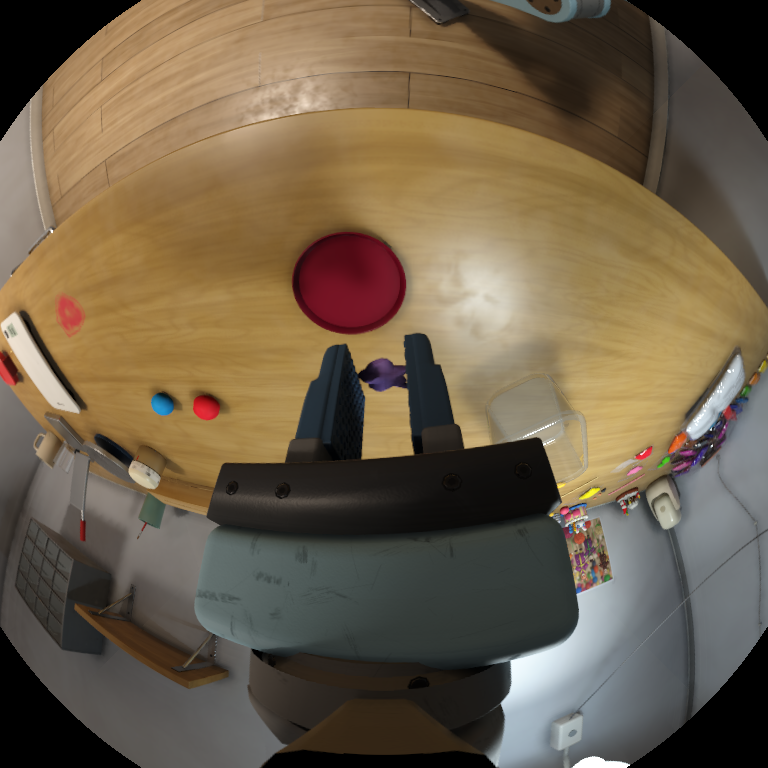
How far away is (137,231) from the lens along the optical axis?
4.70 inches

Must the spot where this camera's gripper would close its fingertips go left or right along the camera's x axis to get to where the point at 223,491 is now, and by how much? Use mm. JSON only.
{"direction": "left", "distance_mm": 47}

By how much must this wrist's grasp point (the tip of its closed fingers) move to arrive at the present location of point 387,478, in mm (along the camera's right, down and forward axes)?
(2, 30, -68)

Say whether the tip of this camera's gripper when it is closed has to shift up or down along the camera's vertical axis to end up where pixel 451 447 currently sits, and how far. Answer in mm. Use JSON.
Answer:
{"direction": "down", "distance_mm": 24}

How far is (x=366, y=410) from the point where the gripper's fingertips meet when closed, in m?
0.130

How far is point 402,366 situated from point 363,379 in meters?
0.019

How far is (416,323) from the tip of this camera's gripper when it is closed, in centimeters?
7.1

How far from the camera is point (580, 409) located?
0.260 meters

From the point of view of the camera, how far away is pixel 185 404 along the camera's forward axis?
256mm

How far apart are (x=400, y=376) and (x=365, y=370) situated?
0.017 m

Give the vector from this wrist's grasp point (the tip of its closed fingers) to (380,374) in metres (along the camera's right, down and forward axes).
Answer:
(-0.001, 0.002, -0.007)

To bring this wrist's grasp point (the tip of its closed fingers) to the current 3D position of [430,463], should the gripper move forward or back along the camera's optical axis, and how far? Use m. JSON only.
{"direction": "back", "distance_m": 0.067}

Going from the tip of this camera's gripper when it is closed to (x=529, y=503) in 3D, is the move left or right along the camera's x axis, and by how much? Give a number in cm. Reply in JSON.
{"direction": "right", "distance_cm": 3.3}

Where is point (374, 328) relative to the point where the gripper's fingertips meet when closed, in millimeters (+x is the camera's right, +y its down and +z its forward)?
(-6, -31, 52)

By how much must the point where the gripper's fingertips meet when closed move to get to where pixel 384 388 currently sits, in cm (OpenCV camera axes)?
(0.1, 0.9, -0.3)

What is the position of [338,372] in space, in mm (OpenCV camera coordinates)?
(-18, -4, 106)

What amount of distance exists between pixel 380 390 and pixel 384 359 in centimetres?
1.6

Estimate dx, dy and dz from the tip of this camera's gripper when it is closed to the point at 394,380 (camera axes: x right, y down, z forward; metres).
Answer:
(0.006, 0.005, -0.004)

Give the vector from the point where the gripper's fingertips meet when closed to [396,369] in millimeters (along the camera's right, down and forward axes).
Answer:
(6, 0, -6)

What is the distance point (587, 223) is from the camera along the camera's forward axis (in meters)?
0.123
